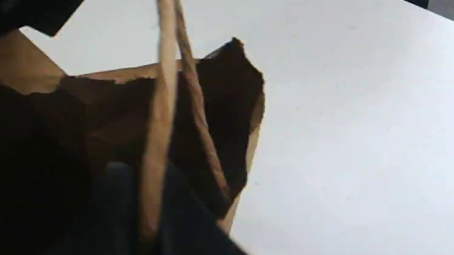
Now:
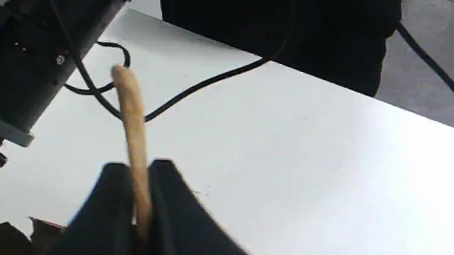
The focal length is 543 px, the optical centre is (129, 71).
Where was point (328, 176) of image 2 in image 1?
[373, 86]
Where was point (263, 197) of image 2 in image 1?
[299, 102]
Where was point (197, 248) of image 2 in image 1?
on the gripper
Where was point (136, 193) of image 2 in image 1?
on the gripper
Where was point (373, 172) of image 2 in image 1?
[424, 86]
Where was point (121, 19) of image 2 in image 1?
out of view
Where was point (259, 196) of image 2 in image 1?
[294, 100]
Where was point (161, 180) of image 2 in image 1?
on the gripper
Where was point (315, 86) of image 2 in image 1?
out of view
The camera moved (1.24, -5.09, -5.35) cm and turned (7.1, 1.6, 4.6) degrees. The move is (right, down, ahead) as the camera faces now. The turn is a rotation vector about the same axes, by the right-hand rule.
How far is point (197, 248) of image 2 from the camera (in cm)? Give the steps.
Match in image 1: it moves with the camera, so can't triangulate
Depth by eye ≈ 8.1 cm
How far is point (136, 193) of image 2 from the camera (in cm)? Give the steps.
Match in image 1: it moves with the camera, so can't triangulate
Depth by eye ≈ 10.4 cm
